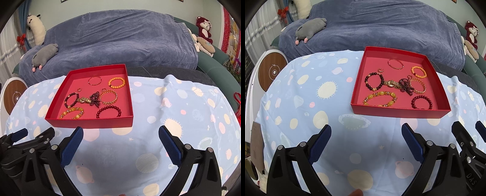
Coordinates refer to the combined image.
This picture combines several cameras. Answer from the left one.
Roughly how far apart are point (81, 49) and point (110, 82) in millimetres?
826

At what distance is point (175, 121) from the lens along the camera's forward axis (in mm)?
224

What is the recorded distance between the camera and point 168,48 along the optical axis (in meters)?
0.769

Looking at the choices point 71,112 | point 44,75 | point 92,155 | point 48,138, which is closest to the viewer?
point 48,138

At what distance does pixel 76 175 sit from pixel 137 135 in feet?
0.583

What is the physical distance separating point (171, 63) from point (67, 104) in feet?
3.120

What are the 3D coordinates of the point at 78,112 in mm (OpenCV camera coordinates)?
(-130, 34, 261)

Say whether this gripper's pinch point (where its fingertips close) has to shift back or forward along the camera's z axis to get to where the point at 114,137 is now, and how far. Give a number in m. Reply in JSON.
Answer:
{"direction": "forward", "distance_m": 0.082}

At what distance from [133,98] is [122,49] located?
2.137ft

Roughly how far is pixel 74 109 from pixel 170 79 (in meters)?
0.356

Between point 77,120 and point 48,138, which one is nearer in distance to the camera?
point 48,138

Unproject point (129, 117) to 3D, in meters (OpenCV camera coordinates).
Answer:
(0.018, 0.034, 0.193)

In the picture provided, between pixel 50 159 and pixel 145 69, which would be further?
pixel 145 69

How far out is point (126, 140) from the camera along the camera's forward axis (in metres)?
0.203

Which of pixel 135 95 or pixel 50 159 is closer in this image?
pixel 50 159

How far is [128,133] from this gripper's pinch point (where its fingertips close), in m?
0.096

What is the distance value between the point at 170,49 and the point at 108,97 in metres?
0.896

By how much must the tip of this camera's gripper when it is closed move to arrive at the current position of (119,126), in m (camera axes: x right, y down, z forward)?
(-0.006, 0.023, 0.090)

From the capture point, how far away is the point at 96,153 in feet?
0.605

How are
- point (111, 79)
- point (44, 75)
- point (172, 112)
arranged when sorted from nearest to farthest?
point (172, 112)
point (111, 79)
point (44, 75)

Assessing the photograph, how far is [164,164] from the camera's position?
0.500ft

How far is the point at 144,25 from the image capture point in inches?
34.18

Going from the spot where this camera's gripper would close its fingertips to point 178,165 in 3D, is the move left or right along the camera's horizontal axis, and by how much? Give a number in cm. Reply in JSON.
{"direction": "right", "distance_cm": 4.5}

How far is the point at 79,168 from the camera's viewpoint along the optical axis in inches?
6.12

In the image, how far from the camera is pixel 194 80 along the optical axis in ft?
1.142

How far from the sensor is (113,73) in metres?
0.376

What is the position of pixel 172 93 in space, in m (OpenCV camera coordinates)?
(0.175, -0.028, 0.286)
